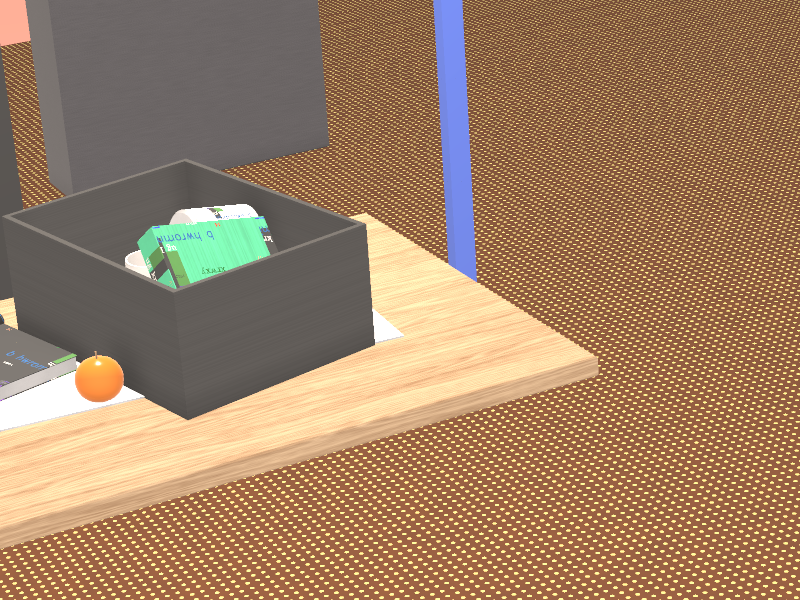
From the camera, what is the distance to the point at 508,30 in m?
7.059

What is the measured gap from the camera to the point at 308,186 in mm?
5732

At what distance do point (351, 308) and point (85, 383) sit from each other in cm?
35.5

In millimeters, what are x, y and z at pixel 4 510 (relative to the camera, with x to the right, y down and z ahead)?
(-449, 239, 2374)

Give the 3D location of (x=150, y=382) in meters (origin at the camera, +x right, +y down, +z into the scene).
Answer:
(-0.311, 0.103, 2.606)

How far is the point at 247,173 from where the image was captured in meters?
5.865

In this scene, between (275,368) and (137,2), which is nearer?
(275,368)

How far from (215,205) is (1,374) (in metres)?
0.421

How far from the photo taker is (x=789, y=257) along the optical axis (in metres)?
5.042

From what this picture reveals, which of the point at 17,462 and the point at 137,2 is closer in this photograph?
the point at 17,462

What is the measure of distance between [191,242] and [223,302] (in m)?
0.134

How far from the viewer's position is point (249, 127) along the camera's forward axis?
19.345 ft

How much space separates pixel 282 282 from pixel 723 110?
12.201 feet

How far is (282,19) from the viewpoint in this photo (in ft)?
19.151

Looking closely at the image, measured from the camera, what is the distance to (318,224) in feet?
8.988

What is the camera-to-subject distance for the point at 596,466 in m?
4.107
